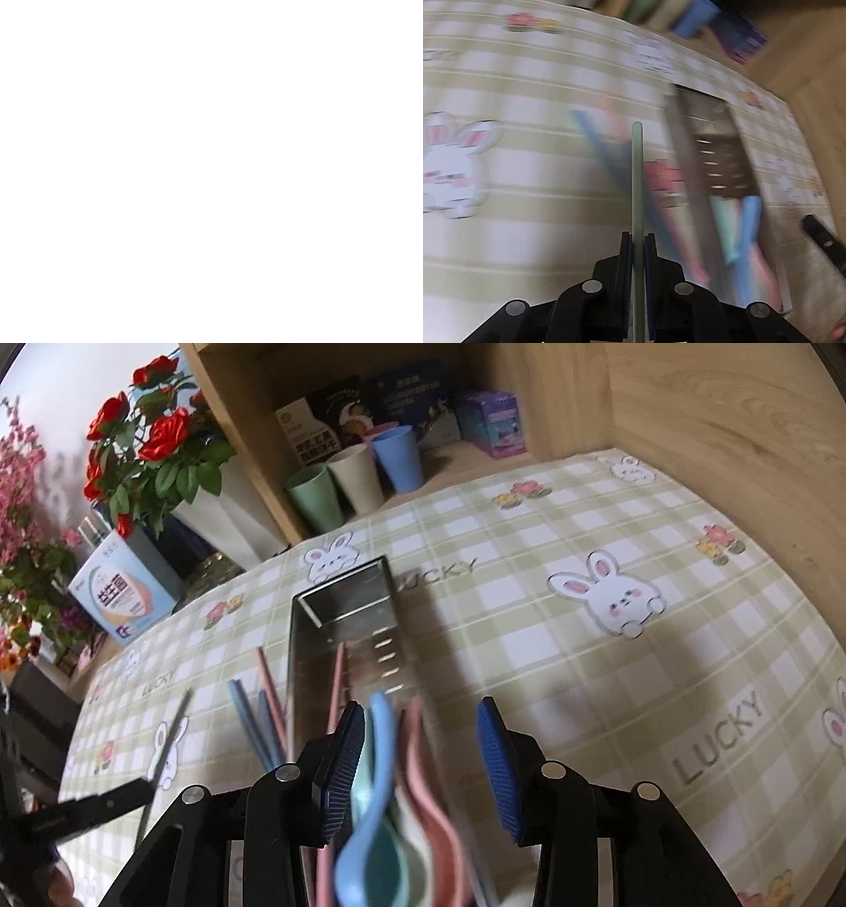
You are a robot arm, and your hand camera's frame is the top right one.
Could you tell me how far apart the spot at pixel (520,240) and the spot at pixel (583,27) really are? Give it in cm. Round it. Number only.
30

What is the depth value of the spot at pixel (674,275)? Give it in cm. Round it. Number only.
9

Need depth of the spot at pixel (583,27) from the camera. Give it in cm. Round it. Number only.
32

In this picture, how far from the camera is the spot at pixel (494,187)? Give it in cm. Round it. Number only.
17

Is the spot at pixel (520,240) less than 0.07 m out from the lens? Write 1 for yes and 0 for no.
0

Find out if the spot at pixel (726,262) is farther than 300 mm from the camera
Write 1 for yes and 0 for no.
0

